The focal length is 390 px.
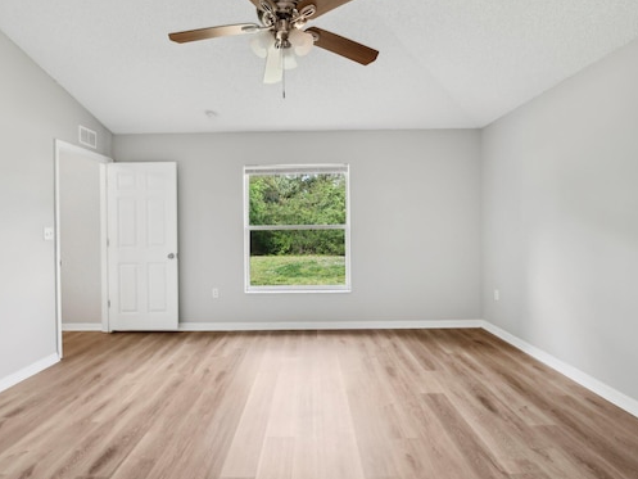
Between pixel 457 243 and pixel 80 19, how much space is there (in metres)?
4.33

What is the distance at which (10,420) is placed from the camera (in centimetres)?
241

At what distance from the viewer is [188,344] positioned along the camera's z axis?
4093mm

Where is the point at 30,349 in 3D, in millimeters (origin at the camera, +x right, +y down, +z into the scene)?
(-2470, 943, 3211)

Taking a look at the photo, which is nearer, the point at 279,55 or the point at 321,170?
the point at 279,55

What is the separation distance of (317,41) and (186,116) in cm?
256

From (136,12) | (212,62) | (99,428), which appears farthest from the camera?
(212,62)

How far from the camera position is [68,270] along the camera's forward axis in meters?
4.64

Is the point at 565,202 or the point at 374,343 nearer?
the point at 565,202

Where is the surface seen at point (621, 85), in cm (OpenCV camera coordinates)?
(200, -102, 272)

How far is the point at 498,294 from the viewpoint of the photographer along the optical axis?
4.46 m

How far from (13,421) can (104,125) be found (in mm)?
3263

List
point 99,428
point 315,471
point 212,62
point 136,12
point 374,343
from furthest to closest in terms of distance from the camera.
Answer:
point 374,343, point 212,62, point 136,12, point 99,428, point 315,471

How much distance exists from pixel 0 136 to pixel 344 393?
3.27 metres

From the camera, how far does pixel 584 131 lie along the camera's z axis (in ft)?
10.1

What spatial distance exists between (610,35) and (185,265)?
14.3 ft

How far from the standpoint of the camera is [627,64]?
8.78ft

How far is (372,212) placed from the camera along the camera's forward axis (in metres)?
4.76

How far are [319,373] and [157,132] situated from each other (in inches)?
134

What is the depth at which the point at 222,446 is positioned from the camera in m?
2.13

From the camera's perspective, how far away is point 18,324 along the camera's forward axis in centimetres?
309

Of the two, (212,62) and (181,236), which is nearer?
(212,62)

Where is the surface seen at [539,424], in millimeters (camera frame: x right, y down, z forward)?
(1328, 1117, 2454)
